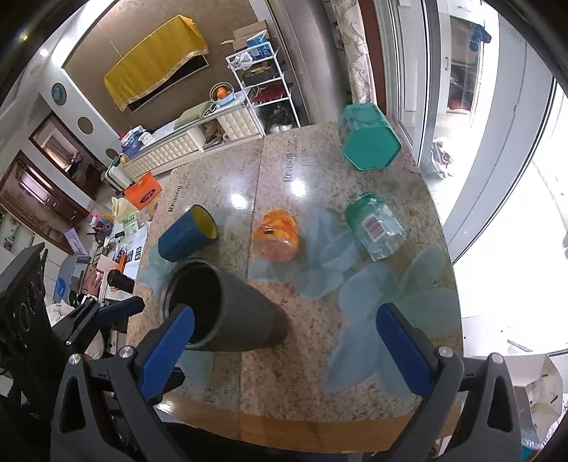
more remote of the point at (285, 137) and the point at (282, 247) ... point at (285, 137)
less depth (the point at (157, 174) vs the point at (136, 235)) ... point at (136, 235)
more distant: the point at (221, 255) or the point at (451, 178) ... point at (451, 178)
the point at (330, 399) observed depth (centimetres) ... 23.2
